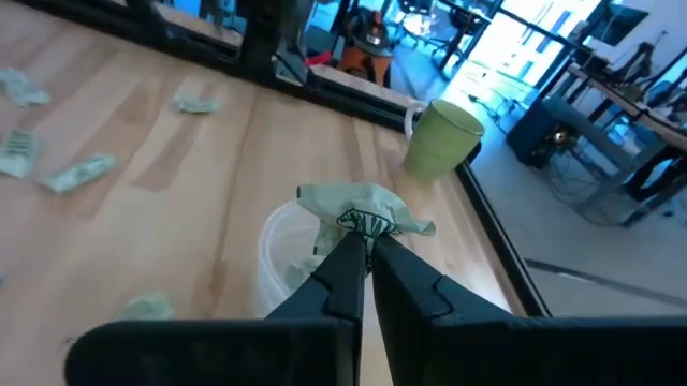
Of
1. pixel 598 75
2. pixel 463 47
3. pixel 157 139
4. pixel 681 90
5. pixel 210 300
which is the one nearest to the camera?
pixel 210 300

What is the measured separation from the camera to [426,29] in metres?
4.364

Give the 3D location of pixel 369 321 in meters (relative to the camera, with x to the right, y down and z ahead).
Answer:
(0.025, 0.114, 0.307)

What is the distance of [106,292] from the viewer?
9.46 inches

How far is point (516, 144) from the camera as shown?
330.5cm

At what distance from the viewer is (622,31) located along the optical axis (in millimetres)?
3308

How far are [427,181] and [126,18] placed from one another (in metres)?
0.504

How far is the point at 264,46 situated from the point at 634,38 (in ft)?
13.791

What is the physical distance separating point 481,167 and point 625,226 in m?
1.496

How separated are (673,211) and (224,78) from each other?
4.750 metres

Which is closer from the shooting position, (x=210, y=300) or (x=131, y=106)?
(x=210, y=300)

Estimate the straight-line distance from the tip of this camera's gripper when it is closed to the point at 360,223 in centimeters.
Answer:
1.2

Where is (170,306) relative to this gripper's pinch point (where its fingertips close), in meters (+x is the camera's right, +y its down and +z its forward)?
(-0.134, 0.064, 0.141)

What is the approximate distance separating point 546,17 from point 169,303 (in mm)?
5016

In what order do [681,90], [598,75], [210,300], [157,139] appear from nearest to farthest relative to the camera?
[210,300] → [157,139] → [681,90] → [598,75]

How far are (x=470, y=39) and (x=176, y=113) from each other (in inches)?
187.85

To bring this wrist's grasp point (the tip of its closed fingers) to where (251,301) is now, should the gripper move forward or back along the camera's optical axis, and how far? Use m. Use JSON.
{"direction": "forward", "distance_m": 0.168}

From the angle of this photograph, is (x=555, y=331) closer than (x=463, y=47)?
Yes

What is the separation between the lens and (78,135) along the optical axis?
33.2cm

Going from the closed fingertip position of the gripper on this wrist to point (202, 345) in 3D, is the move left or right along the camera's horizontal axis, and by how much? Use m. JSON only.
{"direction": "left", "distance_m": 0.024}

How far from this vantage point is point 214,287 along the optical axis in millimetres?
274

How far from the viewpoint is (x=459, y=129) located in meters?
0.461

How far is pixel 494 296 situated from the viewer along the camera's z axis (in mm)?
398

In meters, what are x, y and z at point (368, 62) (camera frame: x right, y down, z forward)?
(0.188, -0.878, 2.376)

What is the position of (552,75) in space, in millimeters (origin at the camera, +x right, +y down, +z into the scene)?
(2337, -1284, 3831)

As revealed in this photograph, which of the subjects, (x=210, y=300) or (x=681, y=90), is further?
(x=681, y=90)

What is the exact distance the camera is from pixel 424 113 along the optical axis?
1.609ft
